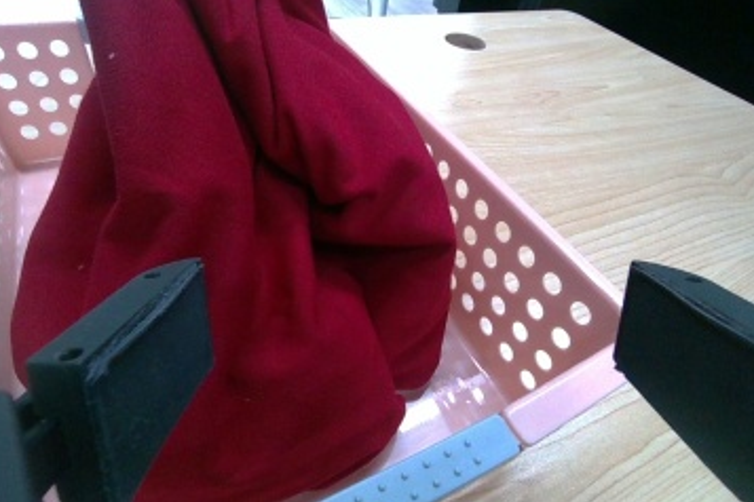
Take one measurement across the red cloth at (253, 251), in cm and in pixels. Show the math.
Actual span ~ 15.0 cm
Edge pixels: (26, 251), (455, 251)
Span in the image = 455 - 26 = 429 px
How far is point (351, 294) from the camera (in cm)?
17.6
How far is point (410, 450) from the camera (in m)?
0.189
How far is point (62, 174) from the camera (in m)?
0.153
